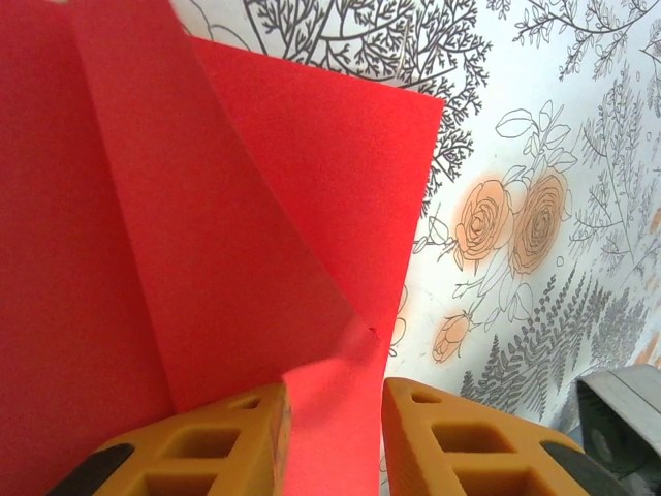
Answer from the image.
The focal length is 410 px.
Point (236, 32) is 0.0 inches above the tabletop.
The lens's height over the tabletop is 2.6 inches.
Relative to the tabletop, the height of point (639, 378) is 1.8 inches.
